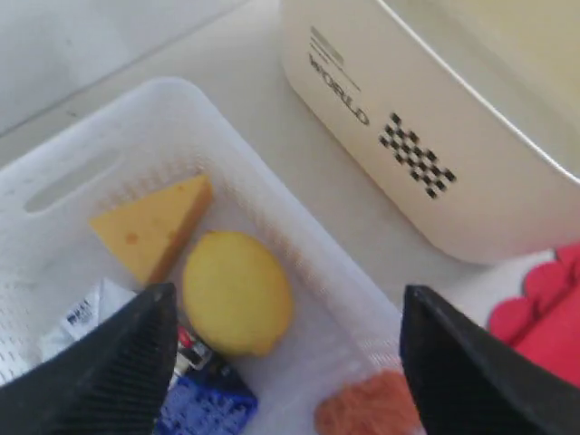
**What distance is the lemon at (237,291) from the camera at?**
21.8 centimetres

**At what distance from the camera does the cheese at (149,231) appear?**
24.4 centimetres

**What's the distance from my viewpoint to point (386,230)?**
28.8 centimetres

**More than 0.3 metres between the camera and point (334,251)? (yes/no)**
no

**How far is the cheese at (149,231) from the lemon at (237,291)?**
6.3 centimetres

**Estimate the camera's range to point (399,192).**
26.8 centimetres

